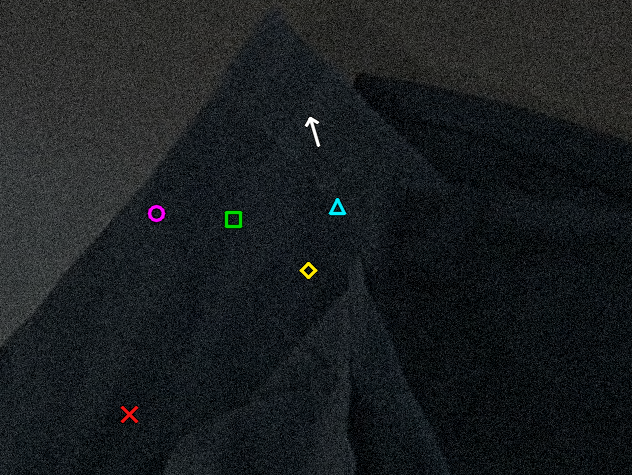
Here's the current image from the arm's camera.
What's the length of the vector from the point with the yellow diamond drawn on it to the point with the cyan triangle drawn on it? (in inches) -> 0.6
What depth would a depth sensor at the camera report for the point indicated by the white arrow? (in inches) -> 9.8
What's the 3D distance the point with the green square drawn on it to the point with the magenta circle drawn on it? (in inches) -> 0.9
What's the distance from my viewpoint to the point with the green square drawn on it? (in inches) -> 9.9
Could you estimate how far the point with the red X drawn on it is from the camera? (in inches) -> 9.6
